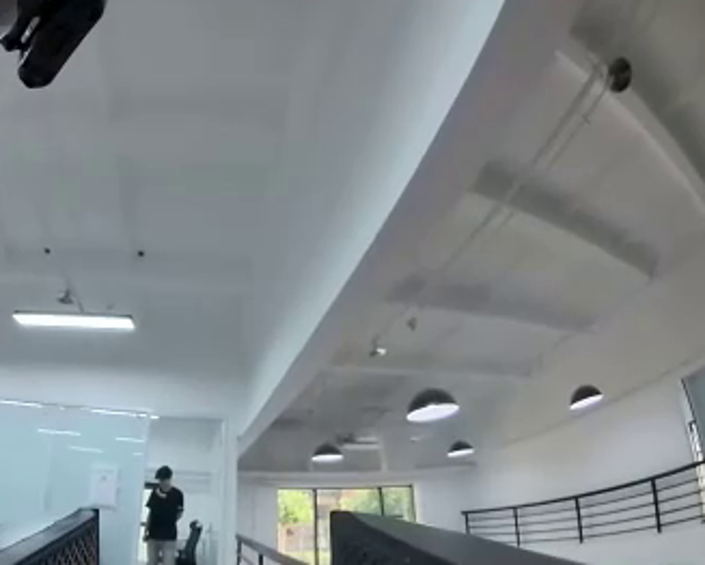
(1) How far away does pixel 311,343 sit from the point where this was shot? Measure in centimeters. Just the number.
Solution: 176.8
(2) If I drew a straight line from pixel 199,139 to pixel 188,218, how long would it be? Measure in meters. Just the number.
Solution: 0.779
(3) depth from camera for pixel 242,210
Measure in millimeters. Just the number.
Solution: 2776
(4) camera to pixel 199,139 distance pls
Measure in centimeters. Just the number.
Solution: 218.9
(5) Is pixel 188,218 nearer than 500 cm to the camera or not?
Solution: Yes.
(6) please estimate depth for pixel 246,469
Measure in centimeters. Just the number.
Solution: 520.0
